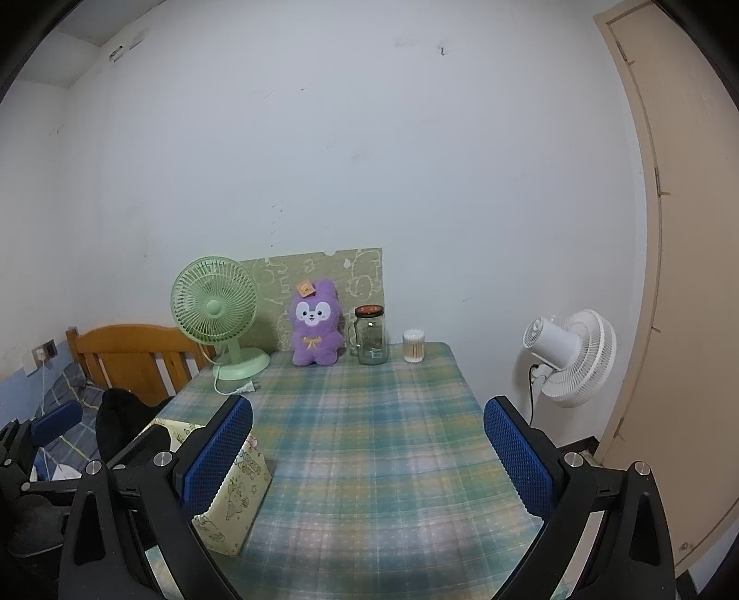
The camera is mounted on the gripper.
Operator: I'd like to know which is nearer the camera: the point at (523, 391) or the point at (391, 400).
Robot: The point at (391, 400).
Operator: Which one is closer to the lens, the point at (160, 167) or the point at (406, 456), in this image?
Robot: The point at (406, 456).
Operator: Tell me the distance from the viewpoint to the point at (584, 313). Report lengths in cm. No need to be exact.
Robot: 65 cm.
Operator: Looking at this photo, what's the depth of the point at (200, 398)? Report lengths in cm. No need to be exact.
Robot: 59 cm.
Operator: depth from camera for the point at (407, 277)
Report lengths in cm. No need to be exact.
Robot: 77 cm.
